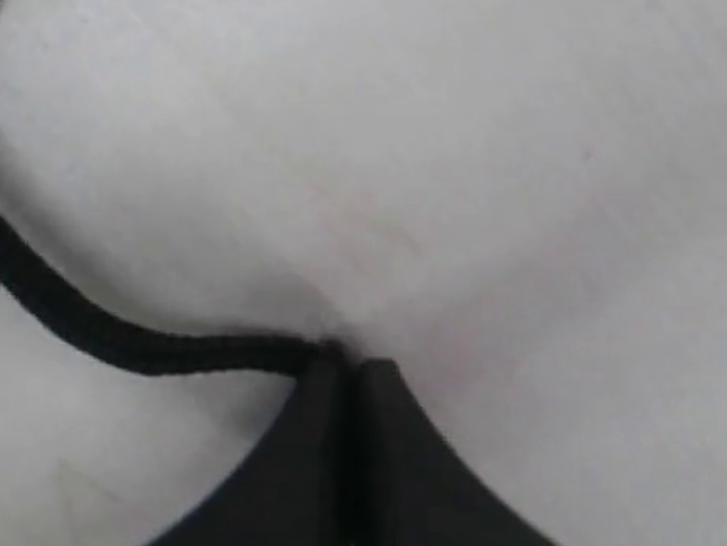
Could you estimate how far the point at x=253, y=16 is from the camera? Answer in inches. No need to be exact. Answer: 4
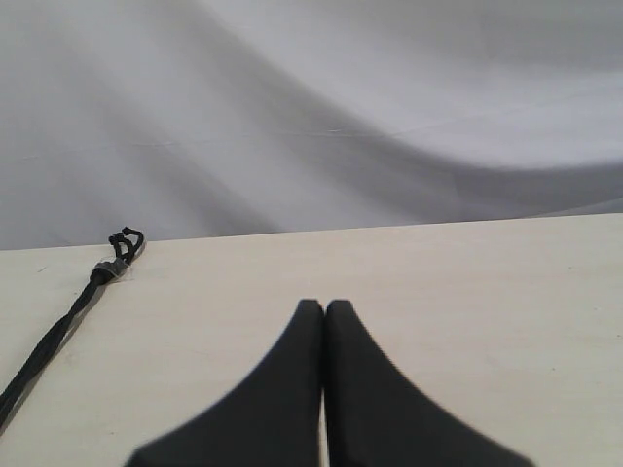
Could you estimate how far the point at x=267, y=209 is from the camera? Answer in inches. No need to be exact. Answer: 35
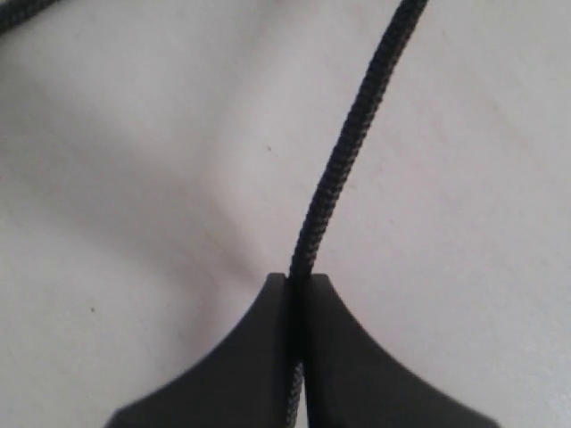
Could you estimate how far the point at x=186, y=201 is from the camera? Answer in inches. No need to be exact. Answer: 5
